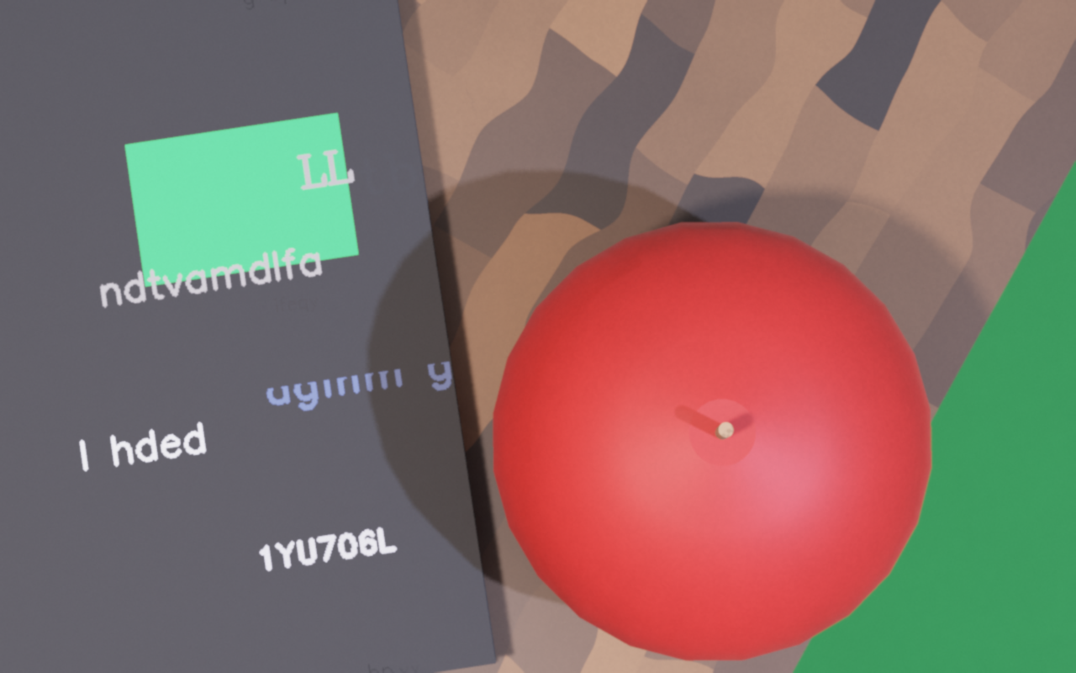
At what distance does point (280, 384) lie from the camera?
0.61 metres

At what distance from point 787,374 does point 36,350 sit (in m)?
0.15

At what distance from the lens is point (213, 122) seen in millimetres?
614

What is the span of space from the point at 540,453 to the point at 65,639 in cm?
10.7

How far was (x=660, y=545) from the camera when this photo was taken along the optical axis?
0.55 metres

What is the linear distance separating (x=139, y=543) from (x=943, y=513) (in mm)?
939

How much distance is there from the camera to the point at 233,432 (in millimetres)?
609

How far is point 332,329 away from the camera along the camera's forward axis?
0.61 m

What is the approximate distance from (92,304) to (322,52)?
0.213ft

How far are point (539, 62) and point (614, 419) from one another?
0.333ft

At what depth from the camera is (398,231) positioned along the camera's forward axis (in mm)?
612

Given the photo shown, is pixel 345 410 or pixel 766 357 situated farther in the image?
pixel 345 410

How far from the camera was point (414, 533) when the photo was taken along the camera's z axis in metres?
0.61

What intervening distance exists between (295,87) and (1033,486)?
94.4 centimetres

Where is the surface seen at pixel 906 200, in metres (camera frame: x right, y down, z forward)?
(0.071, -0.026, 0.624)

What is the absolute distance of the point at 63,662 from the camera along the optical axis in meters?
0.61

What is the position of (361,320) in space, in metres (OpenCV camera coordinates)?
(-0.034, -0.003, 0.611)

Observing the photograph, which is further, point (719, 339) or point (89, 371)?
point (89, 371)

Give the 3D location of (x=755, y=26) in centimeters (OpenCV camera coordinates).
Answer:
(4.2, -6.0, 62.6)

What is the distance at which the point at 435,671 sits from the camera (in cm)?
60.6

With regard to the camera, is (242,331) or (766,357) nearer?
(766,357)
